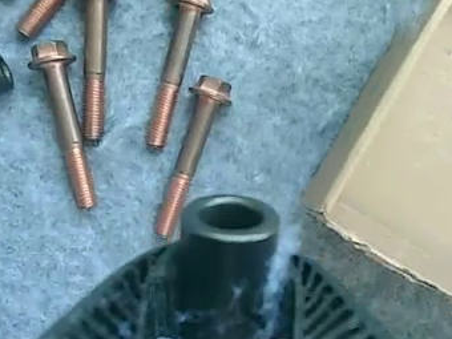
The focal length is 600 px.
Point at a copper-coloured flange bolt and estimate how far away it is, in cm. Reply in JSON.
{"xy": [51, 56], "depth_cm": 25.8}
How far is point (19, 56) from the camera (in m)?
0.272
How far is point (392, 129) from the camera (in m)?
0.287
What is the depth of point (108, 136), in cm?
27.4
